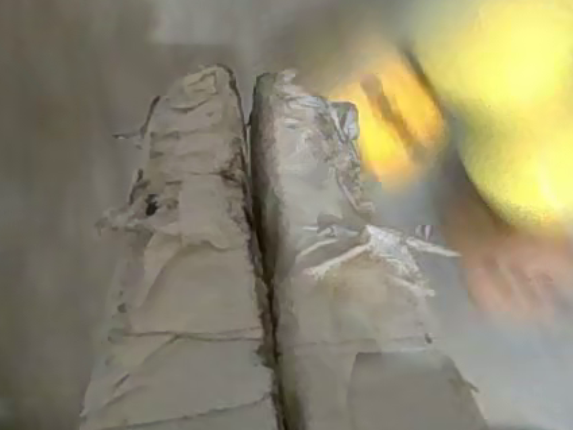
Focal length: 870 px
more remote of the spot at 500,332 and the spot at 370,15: the spot at 500,332
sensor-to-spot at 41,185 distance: 383 millimetres
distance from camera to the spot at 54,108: 357 millimetres
